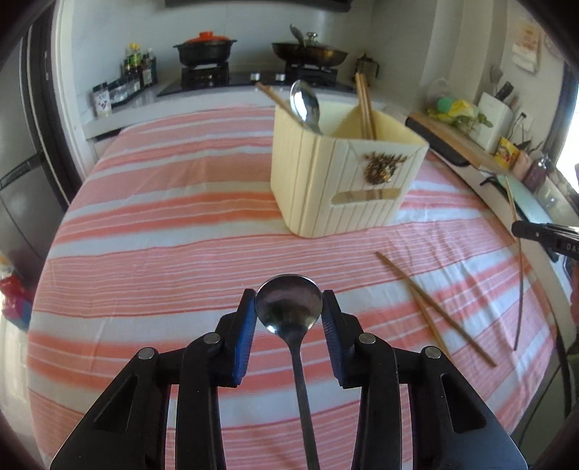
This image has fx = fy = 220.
(1) How far does the metal spoon located at [290, 307] lie from the point of view of this shot? Measure in mm. Number only.
Solution: 107
(2) How far does the striped tablecloth located at [145, 235] lie from the point of view of this shot? Measure in mm. Number only.
Solution: 235
(3) How far does pixel [320, 159] lie from the point of view of this shot? Measure in mm. Number only.
Solution: 183
(4) How far does the cream utensil holder located at [340, 174] lie from the point of view of this shot? Measure in mm. Number only.
Solution: 198
